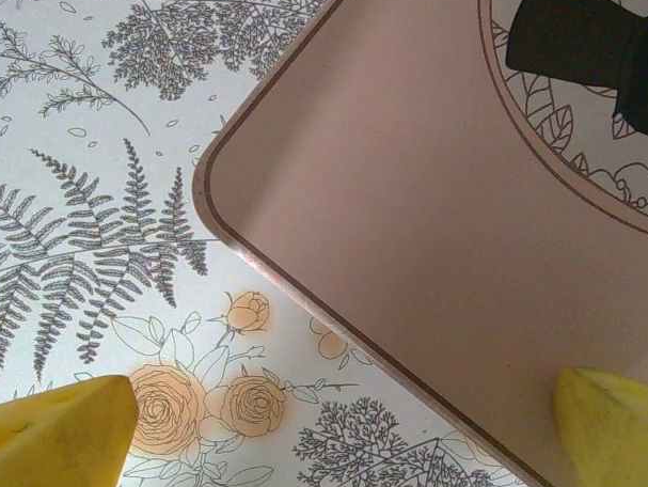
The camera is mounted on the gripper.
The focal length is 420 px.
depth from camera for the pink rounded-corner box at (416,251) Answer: 3.7 in
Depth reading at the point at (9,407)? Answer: 3.1 in
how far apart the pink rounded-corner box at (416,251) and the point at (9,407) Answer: 3.4 in
